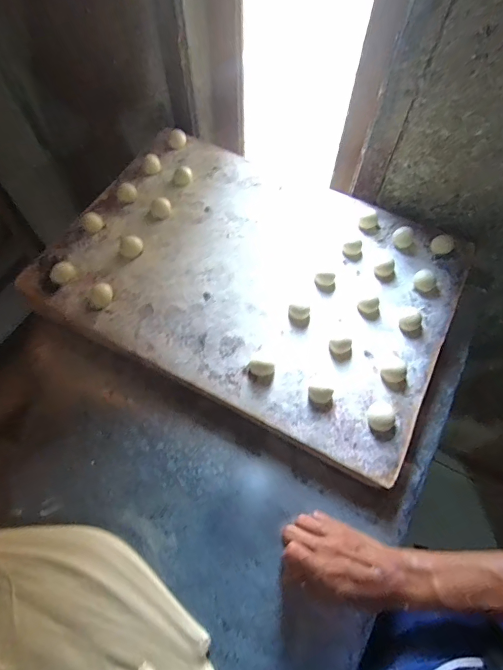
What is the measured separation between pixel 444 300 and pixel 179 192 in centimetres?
47.3

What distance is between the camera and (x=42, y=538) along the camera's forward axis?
1.477 ft

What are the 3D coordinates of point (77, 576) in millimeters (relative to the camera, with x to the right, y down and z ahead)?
(-194, 270, 425)

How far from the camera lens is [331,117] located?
73.1 cm

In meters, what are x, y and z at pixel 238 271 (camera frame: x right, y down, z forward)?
(-0.020, -0.099, 0.596)

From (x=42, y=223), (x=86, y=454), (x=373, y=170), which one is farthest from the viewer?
(x=42, y=223)

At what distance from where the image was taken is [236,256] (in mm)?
610

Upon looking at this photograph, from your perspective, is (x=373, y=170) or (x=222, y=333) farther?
(x=373, y=170)

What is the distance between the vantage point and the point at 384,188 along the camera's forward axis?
26.28 inches

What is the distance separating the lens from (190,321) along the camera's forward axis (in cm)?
55.9

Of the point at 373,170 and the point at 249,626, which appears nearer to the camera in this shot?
the point at 249,626

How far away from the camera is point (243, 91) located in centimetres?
76.6

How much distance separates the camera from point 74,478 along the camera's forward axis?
496 millimetres

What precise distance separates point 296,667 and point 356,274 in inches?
19.97

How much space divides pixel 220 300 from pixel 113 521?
0.325m

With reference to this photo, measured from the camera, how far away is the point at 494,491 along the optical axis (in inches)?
54.02

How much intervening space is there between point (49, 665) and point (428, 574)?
0.392 meters

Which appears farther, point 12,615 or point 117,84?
point 117,84

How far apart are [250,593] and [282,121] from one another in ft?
2.691

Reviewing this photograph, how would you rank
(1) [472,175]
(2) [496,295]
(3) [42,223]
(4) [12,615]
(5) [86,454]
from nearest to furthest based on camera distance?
(4) [12,615], (5) [86,454], (1) [472,175], (2) [496,295], (3) [42,223]

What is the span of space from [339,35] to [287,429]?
2.081 feet

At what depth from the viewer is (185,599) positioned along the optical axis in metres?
0.438

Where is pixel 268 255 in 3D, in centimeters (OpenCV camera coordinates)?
(2.8, -12.8, 61.2)
